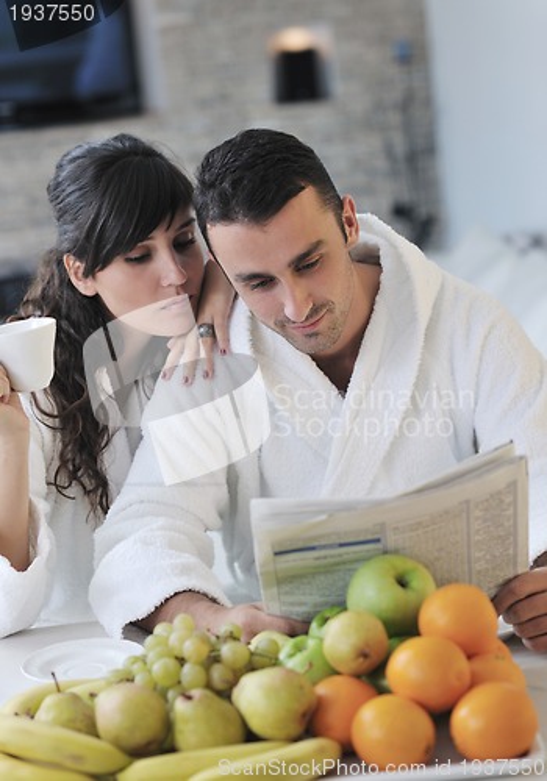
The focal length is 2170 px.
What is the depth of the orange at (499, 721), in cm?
191.9
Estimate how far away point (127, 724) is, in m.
1.930
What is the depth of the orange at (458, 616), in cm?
198.9
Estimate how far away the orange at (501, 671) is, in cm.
196.4
